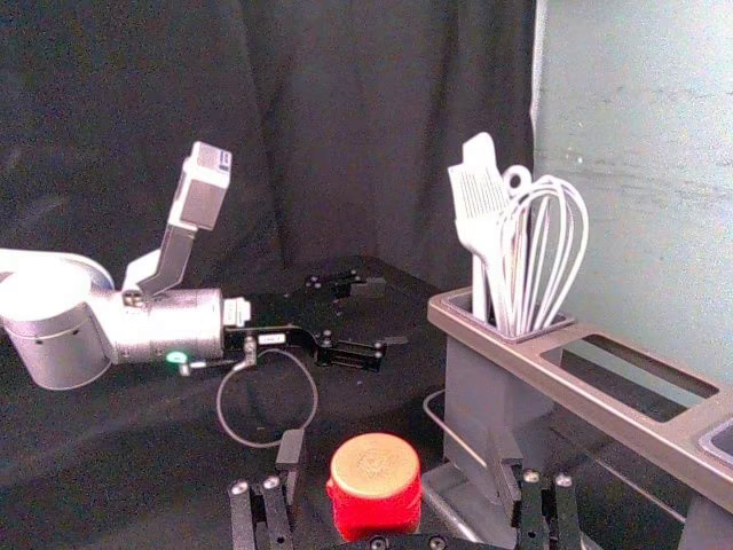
How far is the point at <241, 291> located from the point at <320, 109>?
(A) 9 inches
(B) 27 inches
(C) 19 inches
(D) 13 inches
(D) 13 inches
What distance is the point at <46, 242> from the camera at?
(A) 8 inches
(B) 15 inches
(C) 4 inches
(D) 27 inches
(D) 27 inches
Tell me the depth offset from the point at <404, 315> to the point at <222, 211>.
(A) 24 inches
(B) 4 inches
(C) 13 inches
(D) 7 inches
(B) 4 inches
